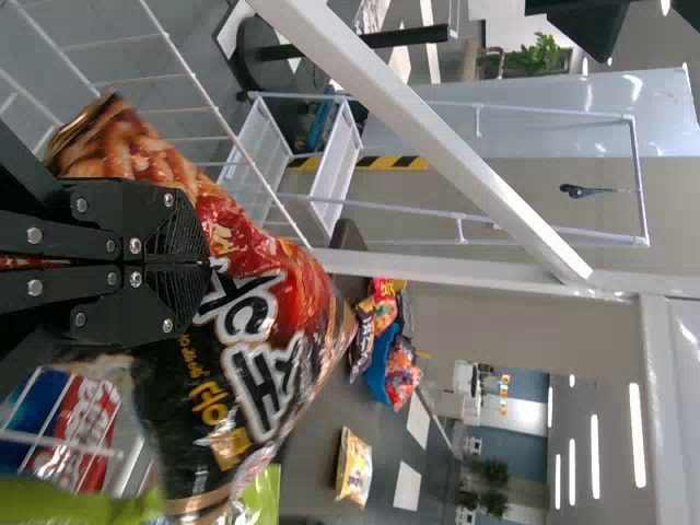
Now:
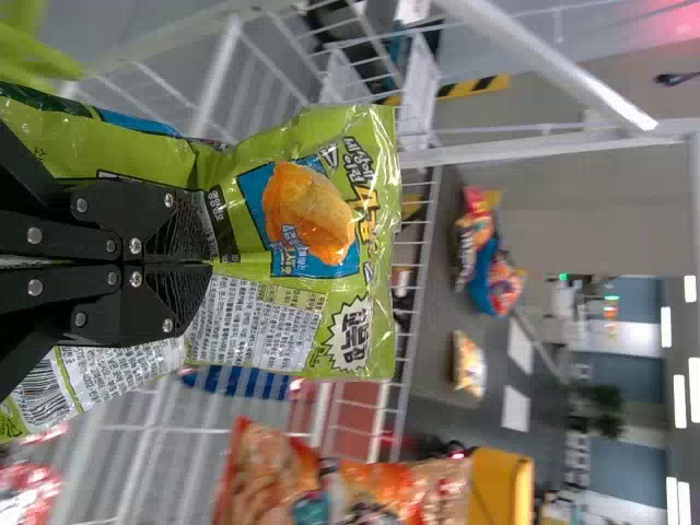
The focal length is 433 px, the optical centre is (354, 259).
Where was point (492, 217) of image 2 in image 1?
[397, 300]
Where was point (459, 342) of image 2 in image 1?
[347, 443]
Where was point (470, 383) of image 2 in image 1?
[352, 491]
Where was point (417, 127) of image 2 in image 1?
[332, 195]
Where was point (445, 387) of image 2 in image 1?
[324, 498]
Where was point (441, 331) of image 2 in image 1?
[326, 431]
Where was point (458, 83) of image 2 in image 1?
[380, 157]
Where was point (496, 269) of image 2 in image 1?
[395, 358]
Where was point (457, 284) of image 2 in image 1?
[352, 374]
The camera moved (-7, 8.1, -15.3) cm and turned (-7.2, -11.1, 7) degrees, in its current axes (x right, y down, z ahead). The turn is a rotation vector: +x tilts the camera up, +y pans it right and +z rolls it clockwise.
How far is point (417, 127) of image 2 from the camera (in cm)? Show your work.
In image 1: (332, 195)
Lens distortion: small
Without the rotation = (332, 195) rotated by (7.2, 11.1, -7) degrees = (405, 135)
Parallax in x = 405 - 417 = -12 px
Pixels from centre = 405 - 354 = 51 px
Depth = (focal length × move right - pixels from centre × move ahead) / parallax = (433 × (-7) - 51 × (-15.3)) / (-12) = (-3031 - (-780.3)) / (-12) = -2250.7 / (-12) = 187.6 cm
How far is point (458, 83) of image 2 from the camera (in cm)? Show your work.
In image 1: (380, 157)
Lens distortion: small
Without the rotation = (380, 157) rotated by (7.2, 11.1, -7) degrees = (452, 86)
Parallax in x = 452 - 458 = -6 px, too small to triangulate
Depth ≈ 210.3 cm
